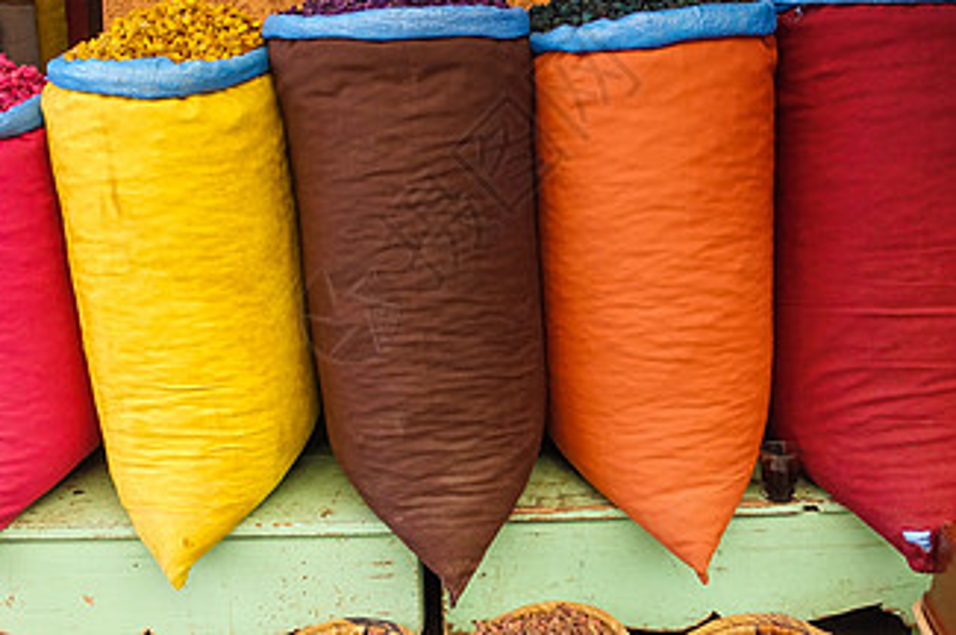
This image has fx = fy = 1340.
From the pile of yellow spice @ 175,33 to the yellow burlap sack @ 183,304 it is forty-five centimetres.
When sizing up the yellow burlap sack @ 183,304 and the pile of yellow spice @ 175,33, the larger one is the yellow burlap sack.
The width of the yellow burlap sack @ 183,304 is thirty-six centimetres.
